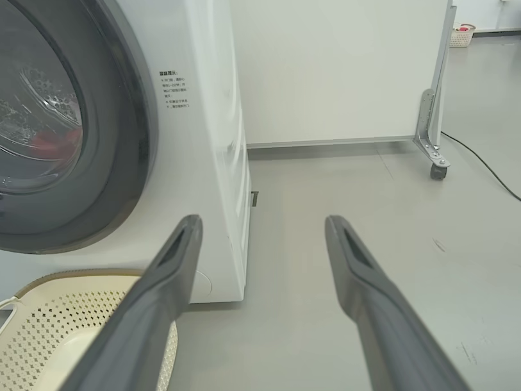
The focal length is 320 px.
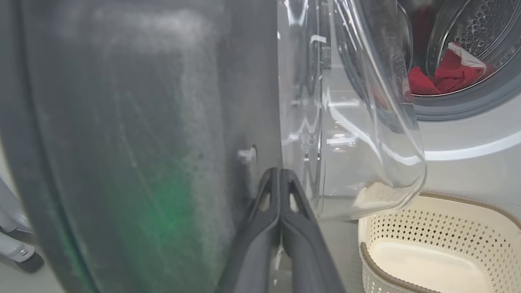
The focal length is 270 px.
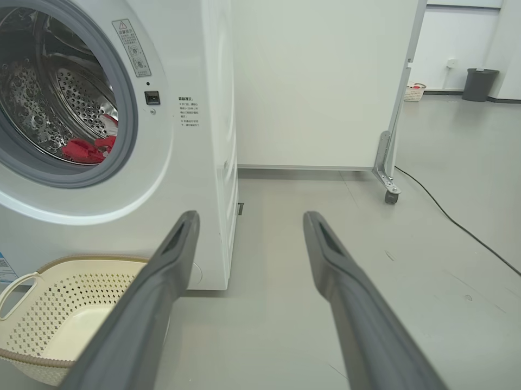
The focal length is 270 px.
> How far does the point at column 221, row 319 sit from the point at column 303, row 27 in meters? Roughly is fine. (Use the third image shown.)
Roughly 0.88 meters.
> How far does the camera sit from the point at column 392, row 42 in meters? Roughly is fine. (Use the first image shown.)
Roughly 0.90 meters from the viewpoint.
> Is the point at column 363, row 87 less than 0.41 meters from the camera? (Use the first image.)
no
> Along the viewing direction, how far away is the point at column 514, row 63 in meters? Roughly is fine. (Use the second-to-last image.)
0.38 meters, roughly.
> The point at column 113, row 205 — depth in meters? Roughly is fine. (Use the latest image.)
It's 0.49 meters away.
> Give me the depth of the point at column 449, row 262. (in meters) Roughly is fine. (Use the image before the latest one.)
Its depth is about 0.51 meters.
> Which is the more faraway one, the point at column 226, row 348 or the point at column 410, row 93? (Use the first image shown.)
The point at column 410, row 93 is further.
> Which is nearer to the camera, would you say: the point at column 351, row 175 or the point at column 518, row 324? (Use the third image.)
That's the point at column 518, row 324.
